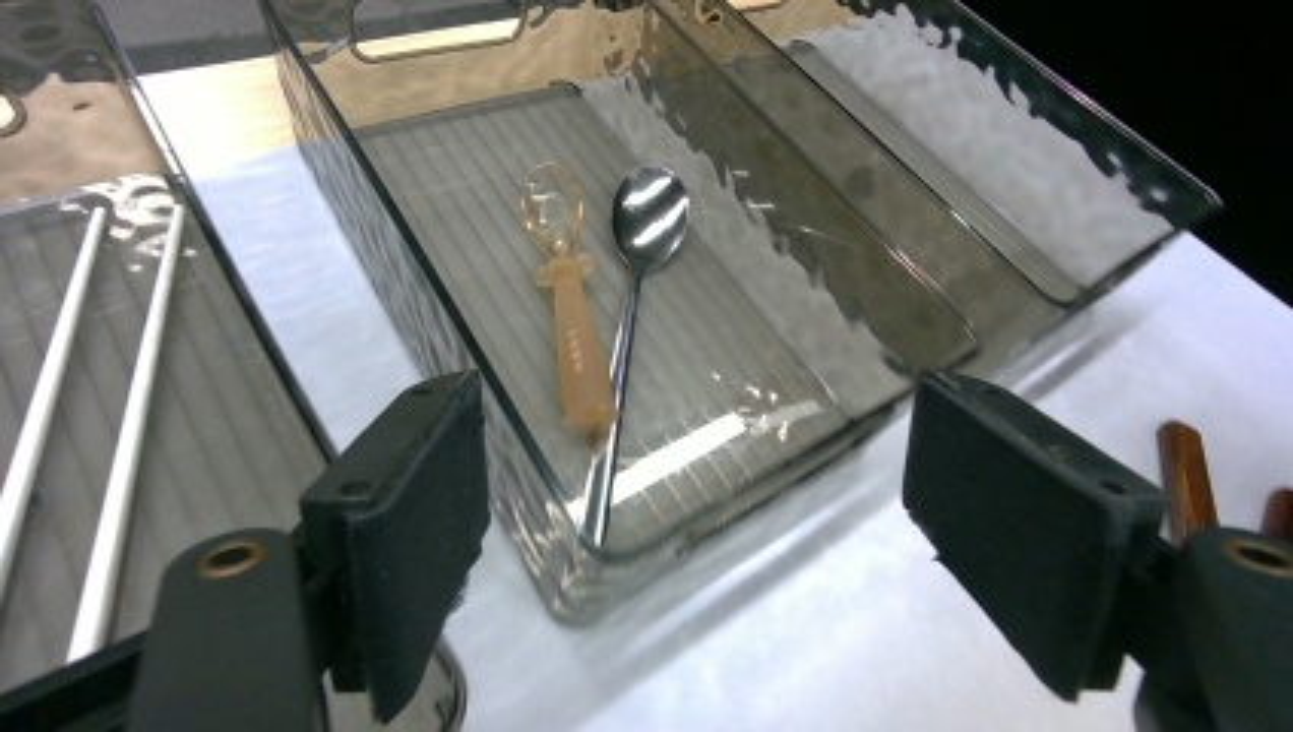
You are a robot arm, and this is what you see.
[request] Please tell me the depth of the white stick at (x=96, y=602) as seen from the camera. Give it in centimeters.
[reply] That's 18.5 centimeters.
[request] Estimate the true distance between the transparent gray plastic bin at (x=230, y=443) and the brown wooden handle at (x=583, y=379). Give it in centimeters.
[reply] Around 12.1 centimeters.
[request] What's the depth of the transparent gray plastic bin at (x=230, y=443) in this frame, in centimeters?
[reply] It's roughly 21.8 centimeters from the lens.
